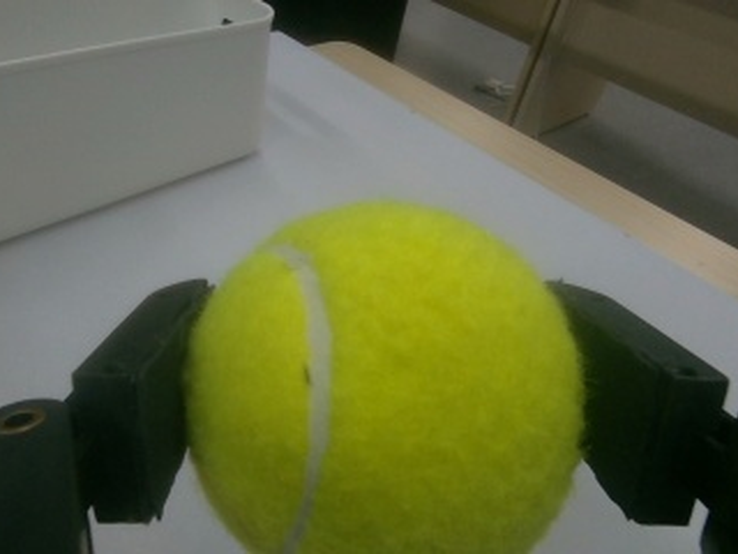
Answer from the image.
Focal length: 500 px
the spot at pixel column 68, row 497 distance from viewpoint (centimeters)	4.9
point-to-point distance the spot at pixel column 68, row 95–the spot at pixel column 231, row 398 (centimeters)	23.4
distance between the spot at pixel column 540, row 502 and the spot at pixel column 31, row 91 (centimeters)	26.3
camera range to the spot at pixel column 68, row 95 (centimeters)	23.4
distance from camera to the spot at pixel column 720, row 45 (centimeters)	130.6
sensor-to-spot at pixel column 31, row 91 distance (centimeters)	22.1
